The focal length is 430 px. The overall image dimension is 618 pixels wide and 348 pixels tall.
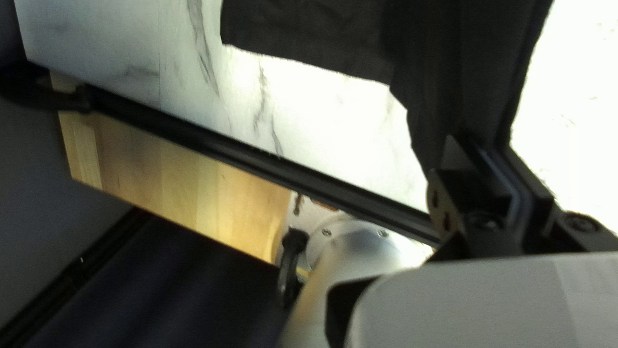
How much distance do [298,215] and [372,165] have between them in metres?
0.103

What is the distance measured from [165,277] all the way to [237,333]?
15.9 centimetres

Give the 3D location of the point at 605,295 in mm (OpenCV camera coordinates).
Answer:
(48, 20, 72)

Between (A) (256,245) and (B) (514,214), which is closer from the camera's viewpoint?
(B) (514,214)

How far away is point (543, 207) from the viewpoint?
117mm

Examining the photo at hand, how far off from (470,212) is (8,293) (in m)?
0.656

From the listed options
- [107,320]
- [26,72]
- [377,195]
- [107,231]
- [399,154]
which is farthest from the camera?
[107,231]

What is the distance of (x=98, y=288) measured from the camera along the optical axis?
0.687m

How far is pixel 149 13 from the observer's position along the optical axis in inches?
13.97

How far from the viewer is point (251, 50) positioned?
339 millimetres

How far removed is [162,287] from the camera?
2.327 feet

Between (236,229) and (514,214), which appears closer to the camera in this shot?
(514,214)

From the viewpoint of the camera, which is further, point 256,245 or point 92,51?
point 256,245

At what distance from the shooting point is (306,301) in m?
0.360

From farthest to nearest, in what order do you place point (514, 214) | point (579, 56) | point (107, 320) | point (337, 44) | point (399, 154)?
point (107, 320)
point (399, 154)
point (337, 44)
point (579, 56)
point (514, 214)

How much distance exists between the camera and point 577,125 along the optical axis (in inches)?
11.48

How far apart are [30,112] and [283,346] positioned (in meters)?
0.396

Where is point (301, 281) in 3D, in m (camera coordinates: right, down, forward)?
(-0.009, 0.116, 0.468)

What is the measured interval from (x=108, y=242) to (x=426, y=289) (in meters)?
0.764

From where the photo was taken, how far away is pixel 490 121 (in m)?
0.138

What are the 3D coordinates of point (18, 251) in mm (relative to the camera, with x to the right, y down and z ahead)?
(-382, 102, 558)

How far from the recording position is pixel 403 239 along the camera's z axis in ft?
1.309

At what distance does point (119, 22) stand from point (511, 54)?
0.344 metres
